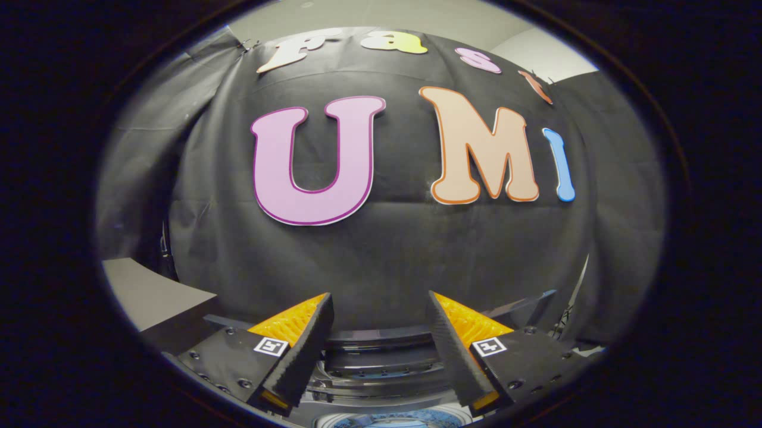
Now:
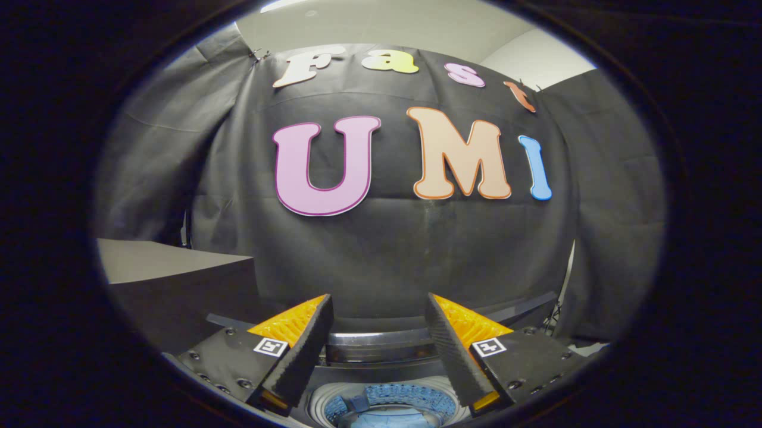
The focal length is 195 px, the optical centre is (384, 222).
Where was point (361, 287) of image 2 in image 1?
[363, 311]
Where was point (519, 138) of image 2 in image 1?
[543, 130]
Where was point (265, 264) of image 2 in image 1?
[249, 278]
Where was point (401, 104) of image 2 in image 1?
[410, 84]
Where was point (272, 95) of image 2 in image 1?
[255, 81]
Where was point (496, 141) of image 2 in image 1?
[522, 133]
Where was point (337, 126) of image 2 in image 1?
[328, 109]
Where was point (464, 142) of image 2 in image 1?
[490, 132]
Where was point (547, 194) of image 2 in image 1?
[572, 194]
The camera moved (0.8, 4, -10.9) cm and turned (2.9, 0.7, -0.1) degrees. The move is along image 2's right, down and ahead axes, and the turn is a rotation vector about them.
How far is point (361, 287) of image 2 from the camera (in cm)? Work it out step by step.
In image 1: (363, 311)
Lens distortion: too large to triangulate
Estimated depth: about 45.5 cm
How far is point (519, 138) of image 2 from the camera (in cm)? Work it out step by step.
In image 1: (543, 130)
Lens distortion: too large to triangulate
Estimated depth: about 54.2 cm
